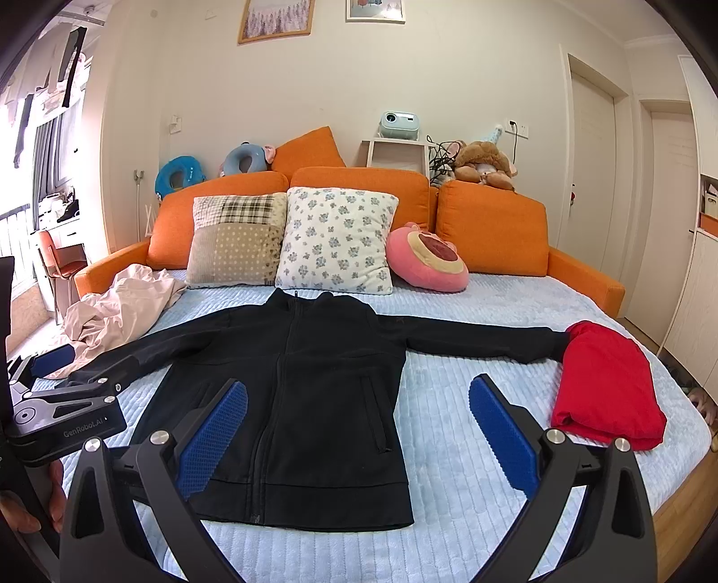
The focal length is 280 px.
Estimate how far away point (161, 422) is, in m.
0.37
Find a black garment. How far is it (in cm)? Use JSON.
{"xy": [313, 458], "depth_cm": 33.1}
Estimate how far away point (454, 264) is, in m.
0.94
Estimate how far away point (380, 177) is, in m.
1.09
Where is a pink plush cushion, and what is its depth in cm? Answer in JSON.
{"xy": [417, 256], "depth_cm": 92.2}
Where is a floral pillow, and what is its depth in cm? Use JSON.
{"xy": [337, 229], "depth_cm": 90.7}
